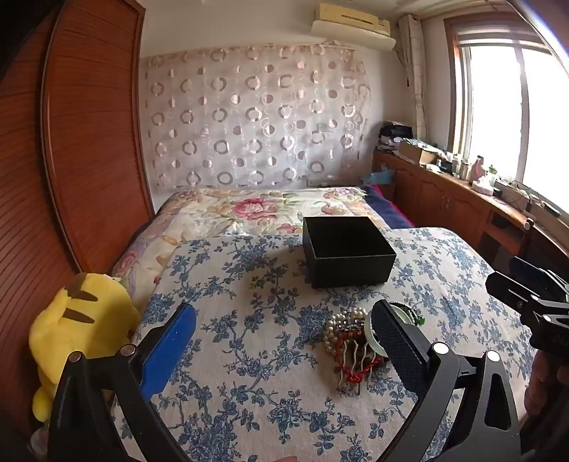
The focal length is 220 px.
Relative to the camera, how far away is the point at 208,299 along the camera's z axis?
301mm

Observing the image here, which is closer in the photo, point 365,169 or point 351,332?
point 351,332

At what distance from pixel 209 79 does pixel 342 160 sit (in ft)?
5.167

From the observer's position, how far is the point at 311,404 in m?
0.175

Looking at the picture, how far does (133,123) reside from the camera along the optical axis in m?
0.876

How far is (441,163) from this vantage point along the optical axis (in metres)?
1.452

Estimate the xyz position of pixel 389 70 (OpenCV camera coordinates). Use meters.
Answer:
(1.154, -1.872, 1.635)

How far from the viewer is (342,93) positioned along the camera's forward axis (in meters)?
1.768

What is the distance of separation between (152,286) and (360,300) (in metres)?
0.641

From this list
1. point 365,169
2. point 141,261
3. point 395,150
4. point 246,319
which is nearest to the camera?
point 246,319

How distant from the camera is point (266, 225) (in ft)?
3.555

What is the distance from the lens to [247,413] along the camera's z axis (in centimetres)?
16.6

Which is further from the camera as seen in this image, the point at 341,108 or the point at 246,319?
the point at 341,108

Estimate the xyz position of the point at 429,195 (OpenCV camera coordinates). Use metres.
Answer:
(1.153, -0.371, 1.439)

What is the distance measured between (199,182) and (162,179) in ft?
1.366

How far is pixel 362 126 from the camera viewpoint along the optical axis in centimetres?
196.4

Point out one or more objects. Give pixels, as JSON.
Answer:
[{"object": "yellow plush toy", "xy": [82, 320]}, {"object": "pearl strand", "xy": [336, 327]}]

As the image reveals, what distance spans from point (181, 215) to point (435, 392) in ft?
4.016
